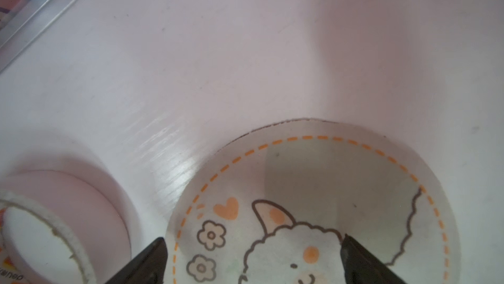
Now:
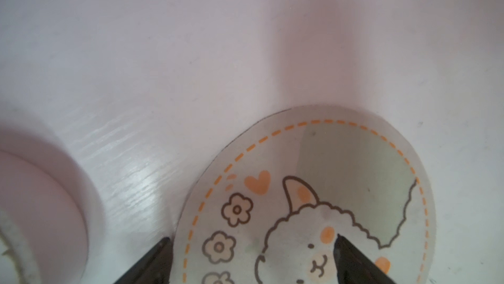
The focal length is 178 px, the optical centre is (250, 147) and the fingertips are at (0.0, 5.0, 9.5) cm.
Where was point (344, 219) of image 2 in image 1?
[328, 238]
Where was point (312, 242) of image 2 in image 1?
[295, 262]
